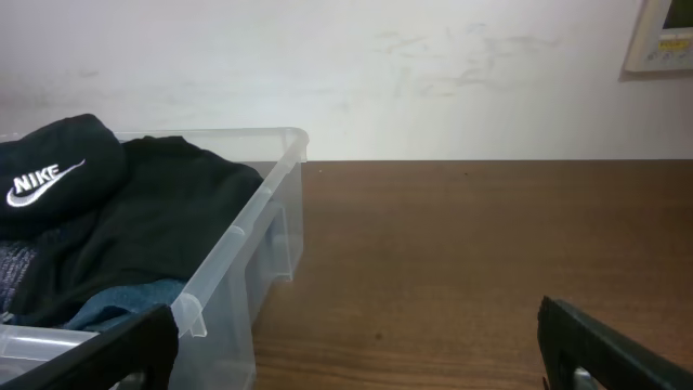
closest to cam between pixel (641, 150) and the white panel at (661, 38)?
Pretty sure it's the white panel at (661, 38).
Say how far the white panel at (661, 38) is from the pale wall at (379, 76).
Approximately 39.0 cm.
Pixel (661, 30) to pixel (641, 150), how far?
Somewhere around 18.3 cm.
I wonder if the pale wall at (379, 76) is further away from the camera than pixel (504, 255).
Yep
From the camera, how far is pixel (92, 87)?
I'd say 64.3 cm.
